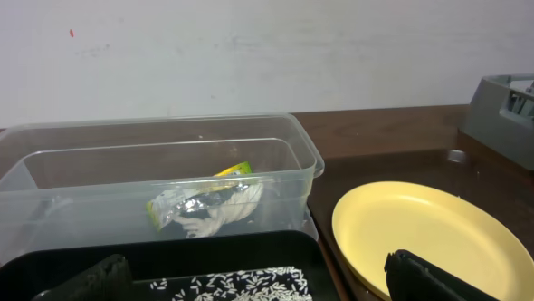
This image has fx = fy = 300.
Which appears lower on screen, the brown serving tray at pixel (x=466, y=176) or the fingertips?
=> the fingertips
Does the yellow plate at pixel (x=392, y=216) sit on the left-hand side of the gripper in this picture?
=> nope
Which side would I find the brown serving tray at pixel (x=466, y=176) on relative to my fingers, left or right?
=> right
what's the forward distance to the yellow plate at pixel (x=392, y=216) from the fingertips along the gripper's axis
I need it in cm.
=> approximately 21.4 cm
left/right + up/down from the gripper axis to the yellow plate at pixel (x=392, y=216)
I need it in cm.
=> right 16.1 cm, then down 13.6 cm
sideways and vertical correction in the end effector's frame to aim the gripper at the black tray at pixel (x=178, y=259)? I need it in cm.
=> left 7.0 cm, then down 12.1 cm
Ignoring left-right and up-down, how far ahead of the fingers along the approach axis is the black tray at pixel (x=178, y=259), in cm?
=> approximately 12.8 cm
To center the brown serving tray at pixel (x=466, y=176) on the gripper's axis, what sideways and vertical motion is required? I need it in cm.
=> right 30.4 cm, then down 13.0 cm
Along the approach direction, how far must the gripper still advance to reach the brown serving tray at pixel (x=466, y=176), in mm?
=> approximately 301 mm
